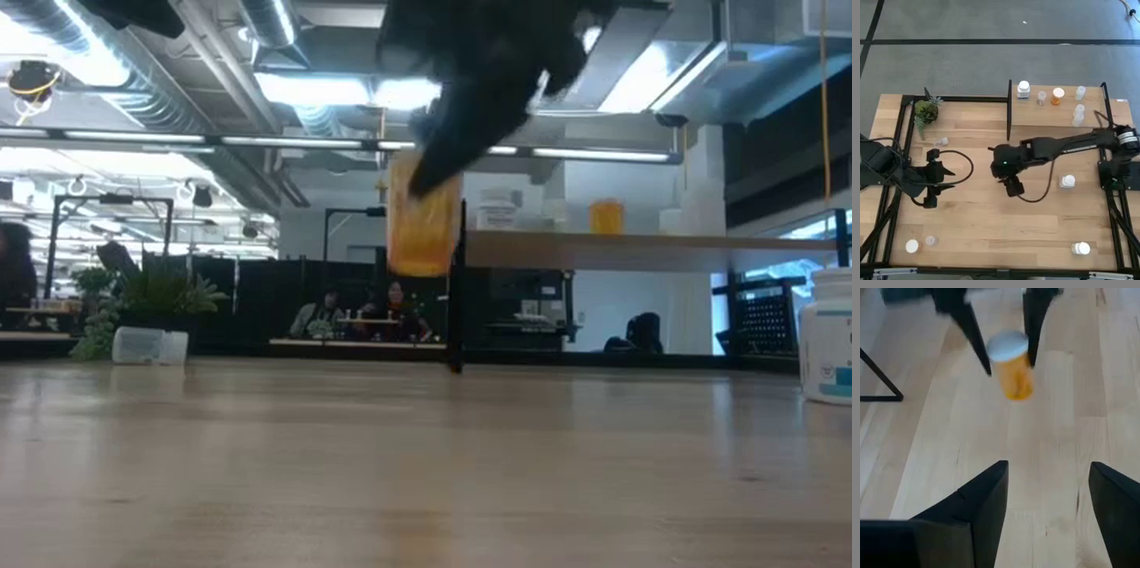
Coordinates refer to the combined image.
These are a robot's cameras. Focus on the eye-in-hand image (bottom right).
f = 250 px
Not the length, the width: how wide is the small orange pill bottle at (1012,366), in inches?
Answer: 1.3in
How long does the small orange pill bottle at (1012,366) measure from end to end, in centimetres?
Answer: 7.1cm
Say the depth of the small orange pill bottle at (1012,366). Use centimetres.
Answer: 24.4cm
